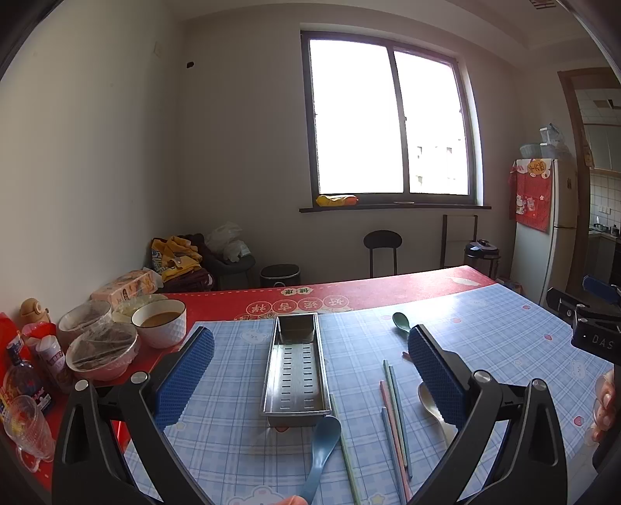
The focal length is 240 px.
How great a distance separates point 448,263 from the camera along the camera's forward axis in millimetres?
1623

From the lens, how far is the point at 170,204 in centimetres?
121.0

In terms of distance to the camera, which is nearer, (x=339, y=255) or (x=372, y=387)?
(x=372, y=387)

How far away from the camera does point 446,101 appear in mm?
1443

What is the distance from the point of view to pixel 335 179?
5.084ft

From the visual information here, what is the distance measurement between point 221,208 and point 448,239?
5.282ft

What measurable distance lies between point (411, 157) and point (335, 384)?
169.1 cm

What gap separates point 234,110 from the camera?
1.249 m

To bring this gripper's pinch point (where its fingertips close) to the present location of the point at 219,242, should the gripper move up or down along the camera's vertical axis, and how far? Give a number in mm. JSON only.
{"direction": "up", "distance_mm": 123}

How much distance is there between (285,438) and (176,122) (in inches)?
66.16

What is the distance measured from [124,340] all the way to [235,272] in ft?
2.799

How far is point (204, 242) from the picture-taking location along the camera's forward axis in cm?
124.3

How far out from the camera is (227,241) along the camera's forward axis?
122.8cm

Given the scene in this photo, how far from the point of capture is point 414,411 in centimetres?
28.0

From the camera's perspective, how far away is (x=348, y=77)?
1.351 m

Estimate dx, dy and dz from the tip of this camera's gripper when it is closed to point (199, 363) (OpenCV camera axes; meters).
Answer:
(-0.049, 0.012, -0.039)

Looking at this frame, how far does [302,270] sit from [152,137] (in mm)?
1205

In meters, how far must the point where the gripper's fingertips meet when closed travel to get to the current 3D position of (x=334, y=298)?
0.572

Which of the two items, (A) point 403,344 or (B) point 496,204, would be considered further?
(B) point 496,204

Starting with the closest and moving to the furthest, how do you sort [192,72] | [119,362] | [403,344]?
1. [119,362]
2. [403,344]
3. [192,72]

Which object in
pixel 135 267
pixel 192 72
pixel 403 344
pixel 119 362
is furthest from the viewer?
pixel 192 72

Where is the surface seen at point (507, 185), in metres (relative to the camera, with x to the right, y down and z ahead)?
(1.733, -0.632, 1.466)

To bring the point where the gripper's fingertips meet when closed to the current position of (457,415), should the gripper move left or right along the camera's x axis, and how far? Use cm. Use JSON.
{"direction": "right", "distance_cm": 5.1}

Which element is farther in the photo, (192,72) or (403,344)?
(192,72)

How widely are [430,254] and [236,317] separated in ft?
4.831

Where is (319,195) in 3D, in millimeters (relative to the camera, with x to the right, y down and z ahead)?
(69, -408, 1506)

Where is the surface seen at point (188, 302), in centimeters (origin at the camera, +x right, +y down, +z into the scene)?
(-39.3, 14.3, 70.2)
